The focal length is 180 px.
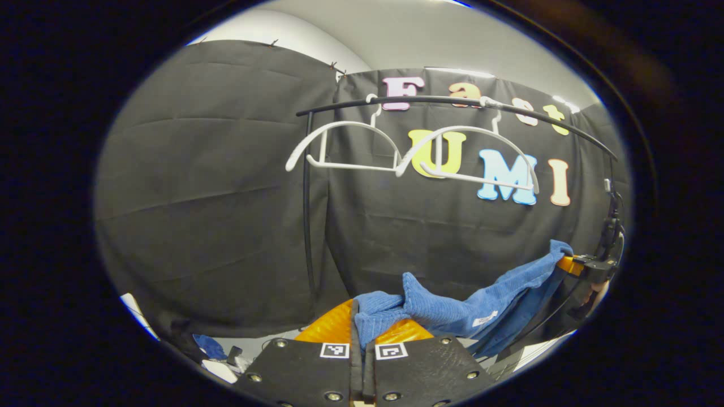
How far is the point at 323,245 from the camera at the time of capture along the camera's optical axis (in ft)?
3.745

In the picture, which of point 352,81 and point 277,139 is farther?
point 352,81

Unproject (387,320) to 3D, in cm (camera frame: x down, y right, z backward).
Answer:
(7.9, 1.6, -8.9)

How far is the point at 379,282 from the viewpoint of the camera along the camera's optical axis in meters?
1.031

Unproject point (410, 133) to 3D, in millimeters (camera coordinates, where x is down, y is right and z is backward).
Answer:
(-504, 305, -997)

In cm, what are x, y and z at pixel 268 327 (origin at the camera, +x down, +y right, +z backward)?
(91.3, -61.3, -80.9)

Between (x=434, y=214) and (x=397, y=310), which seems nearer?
(x=397, y=310)

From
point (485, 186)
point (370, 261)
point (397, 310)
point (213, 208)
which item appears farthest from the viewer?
point (370, 261)

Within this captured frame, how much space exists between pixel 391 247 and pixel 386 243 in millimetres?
37

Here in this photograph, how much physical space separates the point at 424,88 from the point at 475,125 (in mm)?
438

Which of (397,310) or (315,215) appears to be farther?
(315,215)

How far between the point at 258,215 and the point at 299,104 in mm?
783

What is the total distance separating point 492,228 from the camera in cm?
78.2

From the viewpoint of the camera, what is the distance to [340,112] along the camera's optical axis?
3.670ft

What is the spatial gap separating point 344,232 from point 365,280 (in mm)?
388

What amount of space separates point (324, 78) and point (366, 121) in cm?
55.4

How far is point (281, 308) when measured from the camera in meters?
0.889

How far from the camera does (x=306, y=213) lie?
623 mm

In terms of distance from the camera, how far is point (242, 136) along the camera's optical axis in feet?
2.149

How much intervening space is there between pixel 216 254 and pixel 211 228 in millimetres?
141

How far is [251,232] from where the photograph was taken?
754mm

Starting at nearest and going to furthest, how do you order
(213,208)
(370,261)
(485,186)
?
1. (213,208)
2. (485,186)
3. (370,261)

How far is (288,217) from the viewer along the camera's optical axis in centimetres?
92.9
